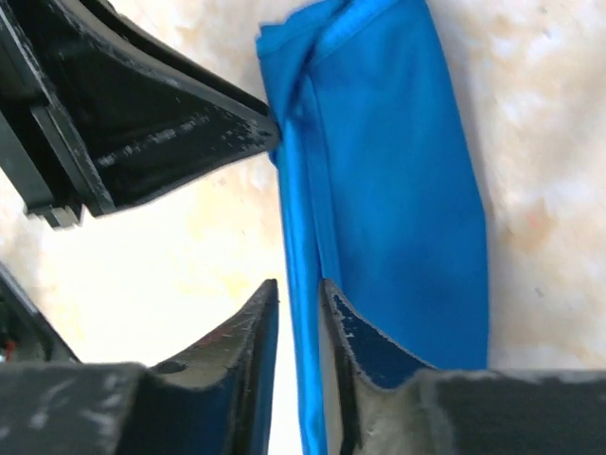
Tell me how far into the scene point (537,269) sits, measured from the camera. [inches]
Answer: It's 5.9 inches away.
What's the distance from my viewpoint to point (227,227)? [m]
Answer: Approximately 0.246 meters.
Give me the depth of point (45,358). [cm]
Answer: That's 41.5 centimeters.
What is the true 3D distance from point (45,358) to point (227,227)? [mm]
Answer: I'd say 305 millimeters.
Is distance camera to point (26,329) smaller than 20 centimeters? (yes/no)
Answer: No
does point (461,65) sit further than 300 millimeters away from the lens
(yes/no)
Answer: No
